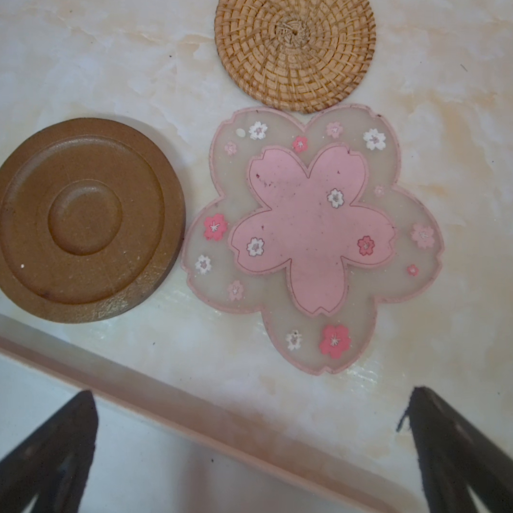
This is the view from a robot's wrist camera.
**If the camera were rotated 180 degrees about its viewing axis, would the brown round disc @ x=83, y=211 appear to the left of the gripper?
Options: no | yes**
no

**If I rotate the picture 90 degrees clockwise, is the gripper above or below the brown round disc?
Options: below | above**
below

